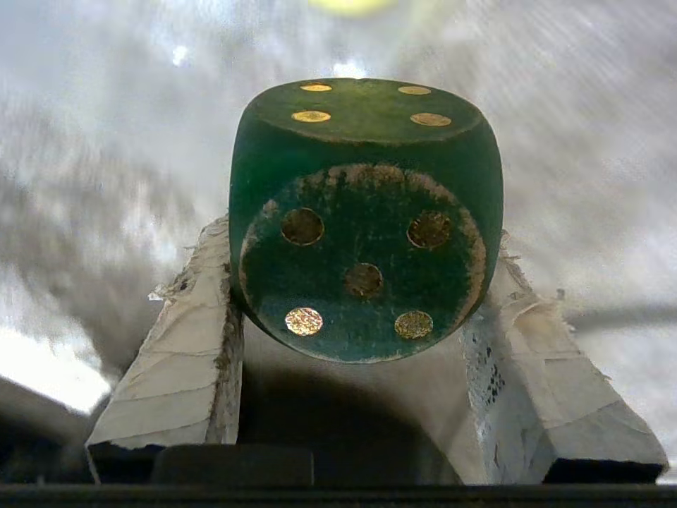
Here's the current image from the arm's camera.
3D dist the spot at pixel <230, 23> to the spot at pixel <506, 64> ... 0.160 meters
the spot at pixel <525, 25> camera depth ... 0.243 meters
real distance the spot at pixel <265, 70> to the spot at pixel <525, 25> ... 0.148 meters
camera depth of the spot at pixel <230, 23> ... 0.263 meters
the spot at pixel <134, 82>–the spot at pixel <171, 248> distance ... 0.156 meters
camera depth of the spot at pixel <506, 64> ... 0.257 meters
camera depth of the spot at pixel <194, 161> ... 0.336 meters
